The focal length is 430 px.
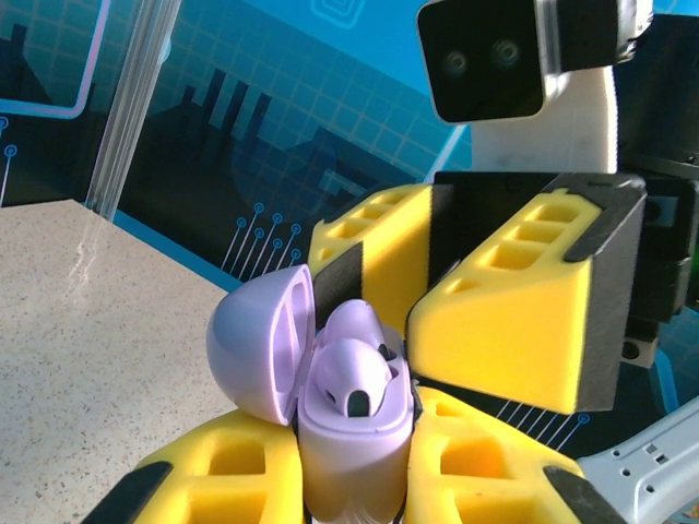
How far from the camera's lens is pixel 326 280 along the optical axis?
0.113 metres

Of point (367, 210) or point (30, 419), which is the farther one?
point (30, 419)

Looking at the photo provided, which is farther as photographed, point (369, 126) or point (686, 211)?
point (369, 126)

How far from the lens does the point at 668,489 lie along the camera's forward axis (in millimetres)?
335

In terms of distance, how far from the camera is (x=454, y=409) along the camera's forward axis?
79 millimetres

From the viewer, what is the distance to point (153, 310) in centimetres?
56.1

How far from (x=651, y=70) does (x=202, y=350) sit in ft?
1.692

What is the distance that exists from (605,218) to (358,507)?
0.082m

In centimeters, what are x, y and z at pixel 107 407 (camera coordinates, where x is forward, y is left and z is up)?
(40.3, 23.1, -14.0)

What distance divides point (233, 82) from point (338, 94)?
17.6cm

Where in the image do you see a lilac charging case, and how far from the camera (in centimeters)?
(352, 448), 6.5 centimeters

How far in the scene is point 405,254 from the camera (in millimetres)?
139

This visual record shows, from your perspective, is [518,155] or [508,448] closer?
[508,448]

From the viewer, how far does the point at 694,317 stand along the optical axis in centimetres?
60.6

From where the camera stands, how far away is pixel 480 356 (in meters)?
0.089

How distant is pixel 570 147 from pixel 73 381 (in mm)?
463

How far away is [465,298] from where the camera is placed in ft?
0.283

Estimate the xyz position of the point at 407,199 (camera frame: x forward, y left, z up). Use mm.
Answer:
(141, -19, 21)
